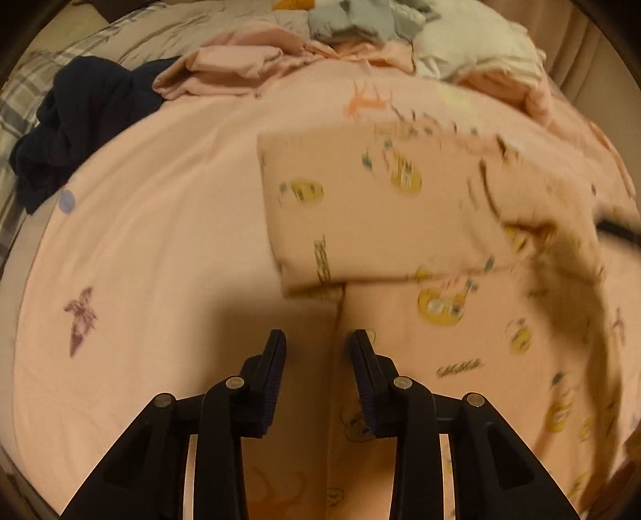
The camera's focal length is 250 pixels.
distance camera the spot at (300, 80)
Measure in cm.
24.8 cm

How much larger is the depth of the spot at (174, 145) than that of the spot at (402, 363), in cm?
6.4 cm

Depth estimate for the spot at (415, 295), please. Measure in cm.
14.0 cm

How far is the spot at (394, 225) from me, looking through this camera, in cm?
15.3 cm

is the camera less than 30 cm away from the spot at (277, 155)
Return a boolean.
true

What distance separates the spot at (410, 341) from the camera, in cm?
12.8 cm

